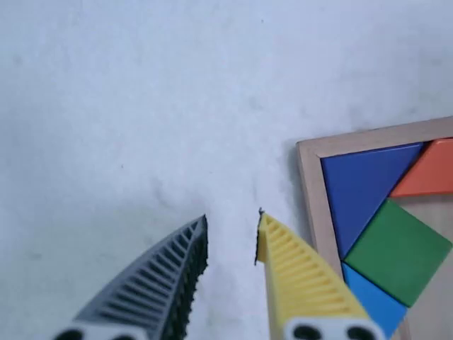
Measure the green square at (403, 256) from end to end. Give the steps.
Real span ≈ 3.6 cm
Edges: (364, 229), (431, 276)
Span in pixels = sqrt((431 - 364)^2 + (276 - 229)^2) = 82 px
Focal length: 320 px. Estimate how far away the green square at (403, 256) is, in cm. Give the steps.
Depth = focal length * real span / span in pixels = 320 * 3.6 / 82 = 14.0 cm
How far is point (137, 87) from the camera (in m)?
0.172
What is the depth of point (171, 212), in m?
0.164
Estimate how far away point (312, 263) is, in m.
0.102
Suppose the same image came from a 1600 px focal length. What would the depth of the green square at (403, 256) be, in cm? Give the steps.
Depth = focal length * real span / span in pixels = 1600 * 3.6 / 82 = 70.2 cm
